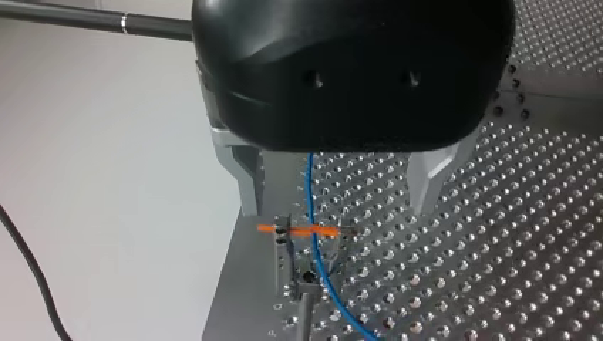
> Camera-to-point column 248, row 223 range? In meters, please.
0.373
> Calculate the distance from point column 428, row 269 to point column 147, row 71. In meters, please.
0.432
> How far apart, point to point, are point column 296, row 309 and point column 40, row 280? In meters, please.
0.170
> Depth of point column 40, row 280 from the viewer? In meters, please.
0.270
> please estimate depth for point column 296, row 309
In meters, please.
0.323
